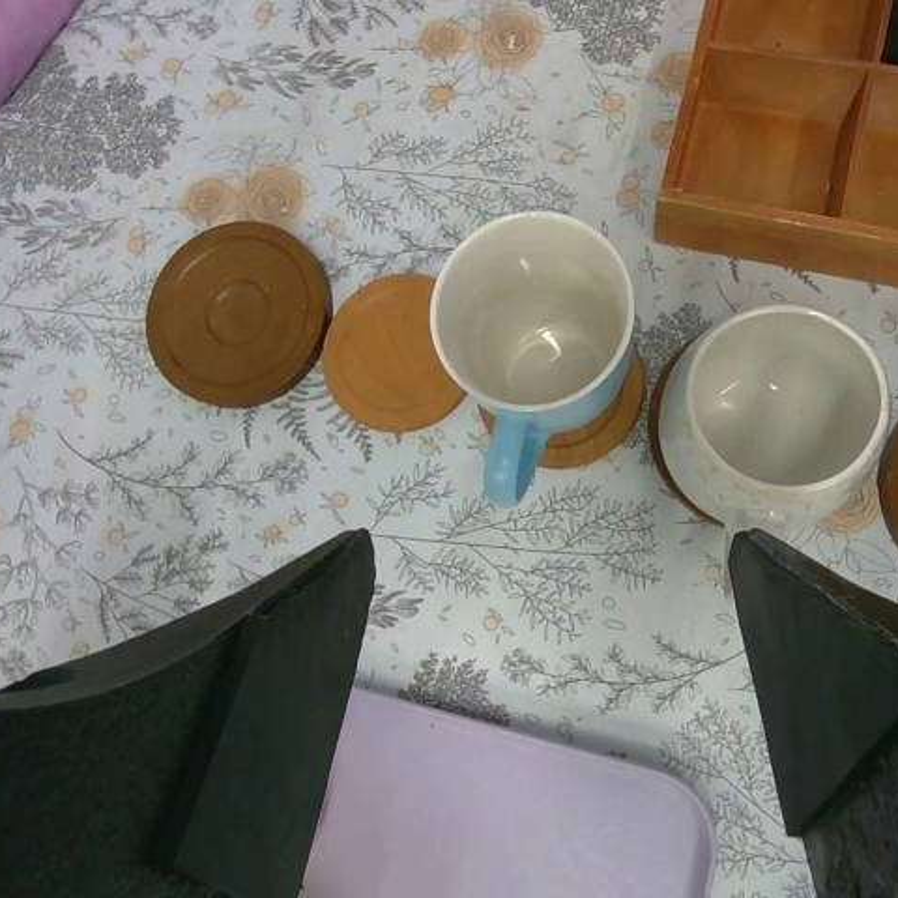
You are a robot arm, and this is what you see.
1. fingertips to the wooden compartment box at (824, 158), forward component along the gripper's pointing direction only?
The wooden compartment box at (824, 158) is 29.7 cm ahead.
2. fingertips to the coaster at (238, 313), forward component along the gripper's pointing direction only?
The coaster at (238, 313) is 24.9 cm ahead.
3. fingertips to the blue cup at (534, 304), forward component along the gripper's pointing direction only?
The blue cup at (534, 304) is 20.9 cm ahead.
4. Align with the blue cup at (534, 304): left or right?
Confirmed: left.
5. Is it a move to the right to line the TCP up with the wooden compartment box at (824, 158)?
yes
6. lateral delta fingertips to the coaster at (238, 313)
Something like 18.2 cm left.
